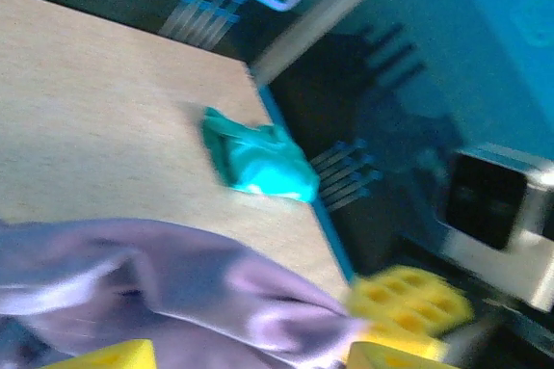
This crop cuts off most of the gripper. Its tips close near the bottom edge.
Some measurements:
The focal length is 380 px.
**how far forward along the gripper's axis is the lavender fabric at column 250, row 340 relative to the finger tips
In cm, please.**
about 3.1 centimeters

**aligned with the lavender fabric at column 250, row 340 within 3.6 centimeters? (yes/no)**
yes

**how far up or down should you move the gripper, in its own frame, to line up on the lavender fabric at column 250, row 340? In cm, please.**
down: 2.4 centimeters

